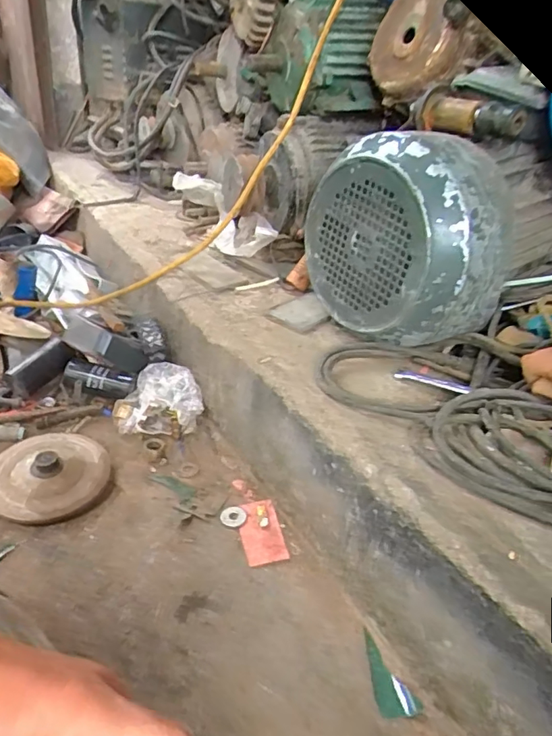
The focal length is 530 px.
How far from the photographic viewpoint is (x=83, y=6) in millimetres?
1583

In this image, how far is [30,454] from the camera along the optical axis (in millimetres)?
693

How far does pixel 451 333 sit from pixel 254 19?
2.180 feet

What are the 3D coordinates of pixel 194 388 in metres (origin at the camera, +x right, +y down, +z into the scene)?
(-0.119, 0.030, 0.777)

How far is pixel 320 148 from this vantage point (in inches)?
32.62

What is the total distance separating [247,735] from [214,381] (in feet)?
1.393

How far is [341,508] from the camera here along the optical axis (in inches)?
21.53

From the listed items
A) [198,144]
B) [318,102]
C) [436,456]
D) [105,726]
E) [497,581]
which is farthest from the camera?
[198,144]

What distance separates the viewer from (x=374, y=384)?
0.616 meters

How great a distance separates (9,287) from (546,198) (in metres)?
0.834

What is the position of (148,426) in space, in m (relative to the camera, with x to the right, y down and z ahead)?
(-0.187, 0.086, 0.782)

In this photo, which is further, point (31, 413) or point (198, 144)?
point (198, 144)

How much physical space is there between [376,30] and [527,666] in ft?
2.682

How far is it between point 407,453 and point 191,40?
117.0 centimetres

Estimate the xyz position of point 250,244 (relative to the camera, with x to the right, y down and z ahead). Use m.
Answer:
(-0.042, -0.201, 0.864)

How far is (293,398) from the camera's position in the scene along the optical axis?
592 mm

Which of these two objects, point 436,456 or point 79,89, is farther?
point 79,89

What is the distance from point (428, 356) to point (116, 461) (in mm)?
428

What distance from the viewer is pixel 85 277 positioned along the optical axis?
3.474ft

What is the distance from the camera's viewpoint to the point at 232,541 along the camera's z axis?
62.6 cm

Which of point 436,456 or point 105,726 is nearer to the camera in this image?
point 105,726

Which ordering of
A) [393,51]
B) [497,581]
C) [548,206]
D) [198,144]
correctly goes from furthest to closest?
[198,144], [393,51], [548,206], [497,581]

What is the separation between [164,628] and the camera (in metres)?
0.525
